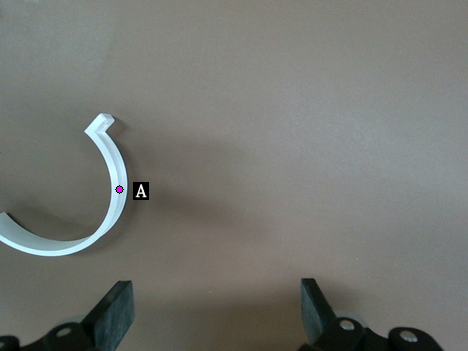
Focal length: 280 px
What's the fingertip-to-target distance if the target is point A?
180 mm

